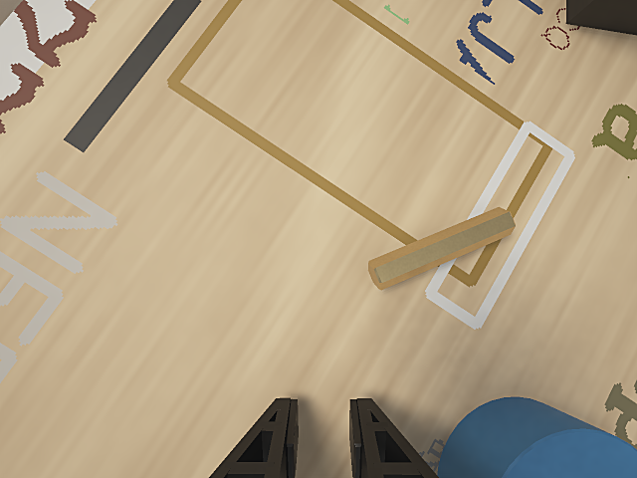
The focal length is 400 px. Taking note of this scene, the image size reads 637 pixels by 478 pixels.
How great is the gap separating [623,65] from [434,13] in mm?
72

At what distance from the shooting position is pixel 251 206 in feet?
0.410

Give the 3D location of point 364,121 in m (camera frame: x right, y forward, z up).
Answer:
(0.015, 0.132, 0.038)

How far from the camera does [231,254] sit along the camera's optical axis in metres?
0.123

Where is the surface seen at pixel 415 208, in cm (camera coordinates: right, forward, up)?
(3.2, 13.1, 1.0)

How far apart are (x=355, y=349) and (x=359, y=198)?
47mm

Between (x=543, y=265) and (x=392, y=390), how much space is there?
0.215 feet

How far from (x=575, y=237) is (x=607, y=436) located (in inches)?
2.50

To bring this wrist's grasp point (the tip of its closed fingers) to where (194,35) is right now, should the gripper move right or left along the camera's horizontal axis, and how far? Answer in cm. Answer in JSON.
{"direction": "left", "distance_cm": 4.1}

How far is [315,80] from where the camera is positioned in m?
0.131

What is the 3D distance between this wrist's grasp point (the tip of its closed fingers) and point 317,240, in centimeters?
5.1

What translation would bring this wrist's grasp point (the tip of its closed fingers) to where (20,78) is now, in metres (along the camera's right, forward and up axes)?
(-0.091, 0.006, 0.099)

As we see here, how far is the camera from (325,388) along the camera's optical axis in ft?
0.401

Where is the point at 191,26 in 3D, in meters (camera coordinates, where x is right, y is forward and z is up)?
(-0.040, 0.128, 0.068)

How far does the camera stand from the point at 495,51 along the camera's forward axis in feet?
0.460

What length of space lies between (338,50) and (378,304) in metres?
0.084

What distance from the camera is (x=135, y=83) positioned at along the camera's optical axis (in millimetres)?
124

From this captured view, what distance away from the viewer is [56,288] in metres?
0.116

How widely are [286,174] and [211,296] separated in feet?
0.144

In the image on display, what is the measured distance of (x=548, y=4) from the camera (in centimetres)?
14.5

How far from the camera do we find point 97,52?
0.124 meters
